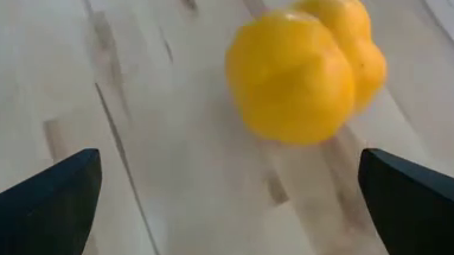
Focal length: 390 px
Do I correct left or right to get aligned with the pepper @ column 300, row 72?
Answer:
Right.
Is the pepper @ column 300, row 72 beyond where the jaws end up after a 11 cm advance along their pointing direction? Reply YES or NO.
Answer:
NO.
